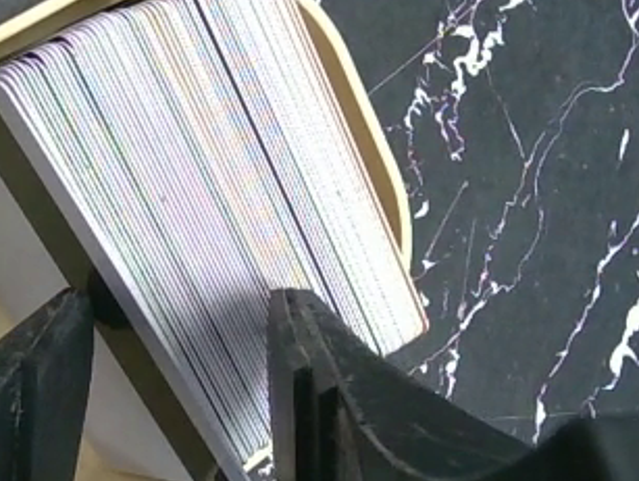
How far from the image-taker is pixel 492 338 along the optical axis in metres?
0.263

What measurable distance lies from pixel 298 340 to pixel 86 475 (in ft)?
0.295

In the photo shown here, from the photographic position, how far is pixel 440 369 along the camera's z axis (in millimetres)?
254

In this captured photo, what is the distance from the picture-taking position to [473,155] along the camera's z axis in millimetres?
249

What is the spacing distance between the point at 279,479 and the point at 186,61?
0.227 ft

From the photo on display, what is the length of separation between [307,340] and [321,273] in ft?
0.144

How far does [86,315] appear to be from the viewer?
0.128 meters

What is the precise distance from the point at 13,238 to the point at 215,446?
0.176 ft

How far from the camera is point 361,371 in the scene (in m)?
0.101

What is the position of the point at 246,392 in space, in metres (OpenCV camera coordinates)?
(-0.014, 0.028, 0.151)

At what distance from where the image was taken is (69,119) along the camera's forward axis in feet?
0.417

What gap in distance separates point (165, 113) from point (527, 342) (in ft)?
0.567

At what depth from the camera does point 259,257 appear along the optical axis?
0.148 m

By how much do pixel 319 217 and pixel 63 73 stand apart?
5.4 centimetres

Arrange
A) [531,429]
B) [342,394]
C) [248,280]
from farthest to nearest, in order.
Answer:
[531,429]
[248,280]
[342,394]

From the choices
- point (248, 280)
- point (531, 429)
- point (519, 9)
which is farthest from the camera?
point (531, 429)

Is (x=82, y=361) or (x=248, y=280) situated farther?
(x=248, y=280)

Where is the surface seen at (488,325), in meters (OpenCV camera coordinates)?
(0.051, 0.026, 0.262)

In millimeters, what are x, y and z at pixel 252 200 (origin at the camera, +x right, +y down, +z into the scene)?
(-12, -7, 146)

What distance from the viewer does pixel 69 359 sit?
114mm

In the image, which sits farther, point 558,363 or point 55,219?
point 558,363

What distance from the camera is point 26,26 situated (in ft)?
0.442

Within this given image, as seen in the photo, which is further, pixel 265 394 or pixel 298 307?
pixel 265 394
